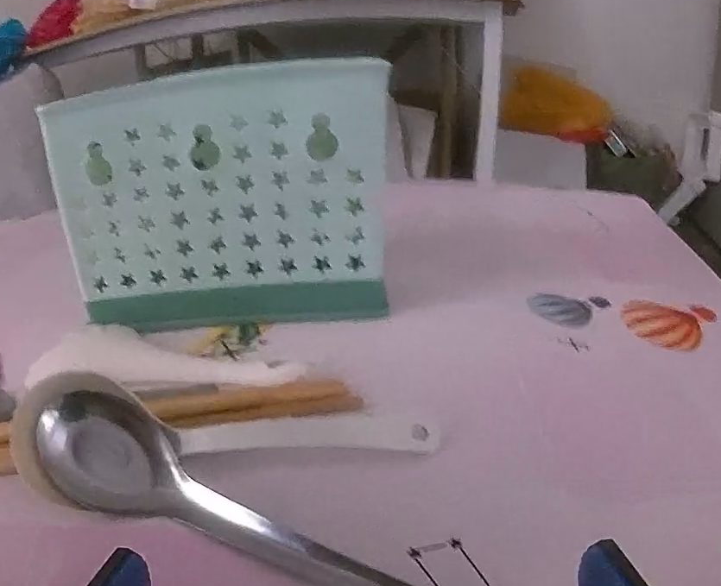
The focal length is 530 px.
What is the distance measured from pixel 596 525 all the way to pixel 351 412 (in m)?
0.116

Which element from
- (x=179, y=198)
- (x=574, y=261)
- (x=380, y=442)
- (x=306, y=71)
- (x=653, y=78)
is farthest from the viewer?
(x=653, y=78)

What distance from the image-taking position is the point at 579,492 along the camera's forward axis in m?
0.186

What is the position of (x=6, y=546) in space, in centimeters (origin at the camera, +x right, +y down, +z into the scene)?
(-14.2, 9.2, 15.8)

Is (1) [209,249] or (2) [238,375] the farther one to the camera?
(1) [209,249]

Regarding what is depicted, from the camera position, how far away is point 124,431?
186mm

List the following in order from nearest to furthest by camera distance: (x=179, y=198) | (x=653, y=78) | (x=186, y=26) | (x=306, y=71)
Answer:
(x=306, y=71) → (x=179, y=198) → (x=186, y=26) → (x=653, y=78)

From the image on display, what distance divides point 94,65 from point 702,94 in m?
2.315

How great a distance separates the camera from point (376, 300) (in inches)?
11.92

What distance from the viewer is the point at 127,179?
257 millimetres

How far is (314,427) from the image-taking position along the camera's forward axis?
8.22 inches

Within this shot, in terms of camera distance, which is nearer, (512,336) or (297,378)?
(297,378)

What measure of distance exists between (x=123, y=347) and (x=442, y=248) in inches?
9.25

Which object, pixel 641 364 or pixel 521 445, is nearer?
pixel 521 445

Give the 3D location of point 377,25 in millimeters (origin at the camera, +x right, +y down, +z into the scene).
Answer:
(59, -957, 1712)

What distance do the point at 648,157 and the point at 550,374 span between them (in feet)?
5.816

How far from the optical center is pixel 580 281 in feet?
1.165

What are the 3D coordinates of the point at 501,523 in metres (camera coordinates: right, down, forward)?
(0.052, 0.082, 0.175)

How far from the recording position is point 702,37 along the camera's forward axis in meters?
1.652

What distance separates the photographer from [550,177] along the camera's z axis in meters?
1.657

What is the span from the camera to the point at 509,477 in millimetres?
195

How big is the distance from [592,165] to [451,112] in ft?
1.796

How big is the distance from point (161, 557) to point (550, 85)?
80.74 inches
